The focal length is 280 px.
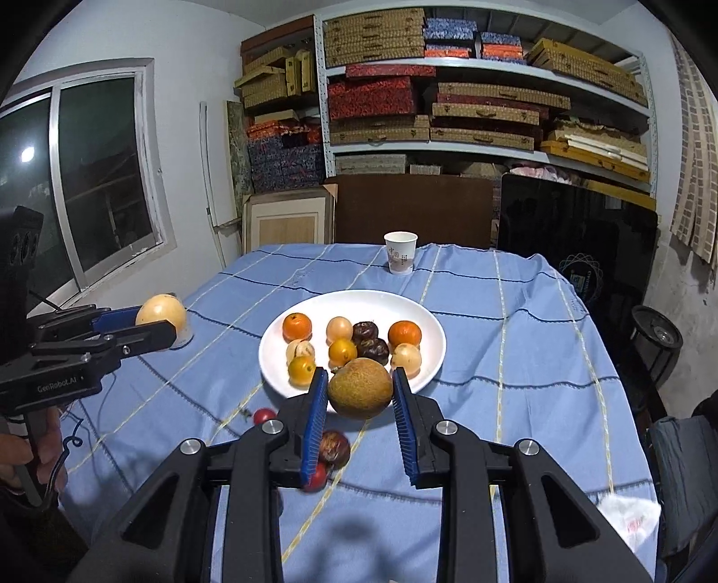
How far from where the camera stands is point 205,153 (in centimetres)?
127.1

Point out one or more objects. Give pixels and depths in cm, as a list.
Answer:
- brown fruit (360, 388): 11.0 cm

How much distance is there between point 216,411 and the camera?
312mm

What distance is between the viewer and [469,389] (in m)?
0.313

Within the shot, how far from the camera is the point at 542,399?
0.283 meters

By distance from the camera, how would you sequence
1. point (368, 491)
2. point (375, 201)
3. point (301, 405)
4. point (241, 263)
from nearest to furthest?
point (301, 405), point (368, 491), point (241, 263), point (375, 201)

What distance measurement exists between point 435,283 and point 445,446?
526mm

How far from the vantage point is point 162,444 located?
25.6 centimetres

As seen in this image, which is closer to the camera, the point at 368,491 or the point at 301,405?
the point at 301,405

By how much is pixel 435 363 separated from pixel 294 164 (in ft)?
5.263

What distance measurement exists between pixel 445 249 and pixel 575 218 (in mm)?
890

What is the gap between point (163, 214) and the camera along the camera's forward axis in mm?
1181

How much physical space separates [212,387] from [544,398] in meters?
0.457

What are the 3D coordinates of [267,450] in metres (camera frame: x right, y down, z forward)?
(-0.027, 0.041, 0.068)

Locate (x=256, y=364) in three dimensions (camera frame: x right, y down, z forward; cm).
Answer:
(-15.7, 8.8, 38.9)

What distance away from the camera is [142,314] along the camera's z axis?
0.146 m

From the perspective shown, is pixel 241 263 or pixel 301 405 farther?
pixel 241 263

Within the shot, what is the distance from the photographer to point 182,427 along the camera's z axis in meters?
0.284
